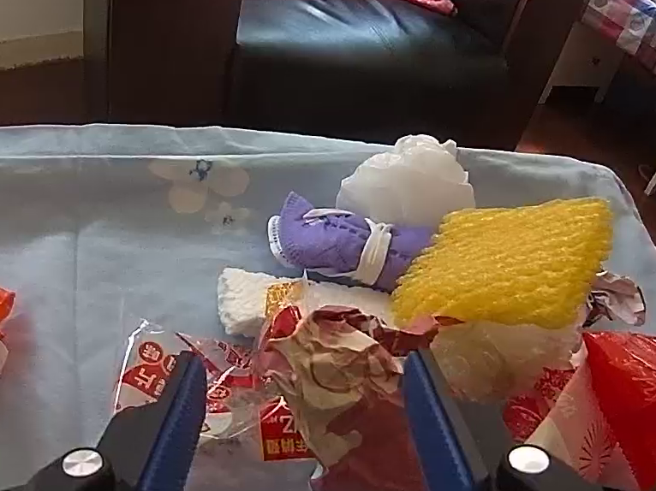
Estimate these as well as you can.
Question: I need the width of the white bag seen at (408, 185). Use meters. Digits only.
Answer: 0.051

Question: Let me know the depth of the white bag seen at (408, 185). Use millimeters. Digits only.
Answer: 234

